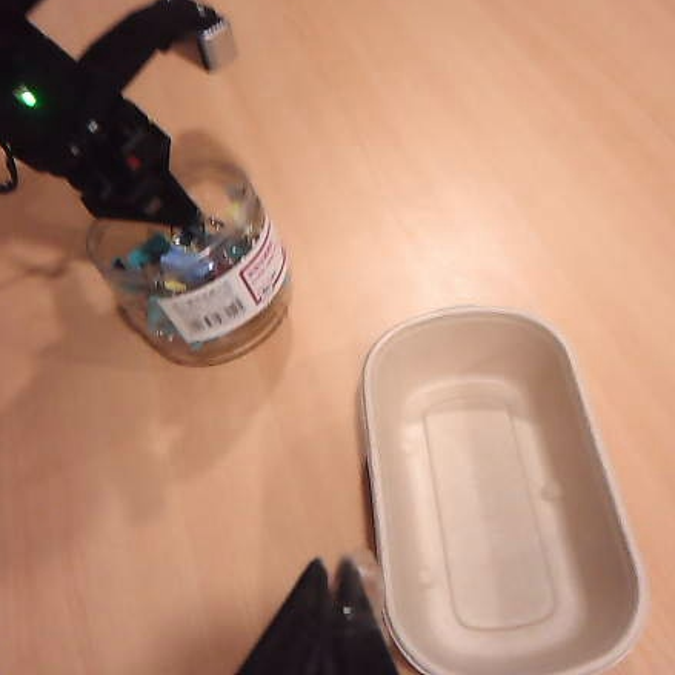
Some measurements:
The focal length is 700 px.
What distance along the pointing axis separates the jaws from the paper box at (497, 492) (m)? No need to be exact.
0.21 metres

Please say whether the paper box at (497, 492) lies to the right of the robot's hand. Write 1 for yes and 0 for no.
1

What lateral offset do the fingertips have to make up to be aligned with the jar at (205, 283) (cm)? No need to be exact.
left: 10 centimetres

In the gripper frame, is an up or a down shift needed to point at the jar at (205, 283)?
down

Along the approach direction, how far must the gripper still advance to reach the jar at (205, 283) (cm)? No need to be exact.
27 centimetres

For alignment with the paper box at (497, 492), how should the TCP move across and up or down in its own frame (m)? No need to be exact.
right: 0.06 metres / down: 0.21 metres

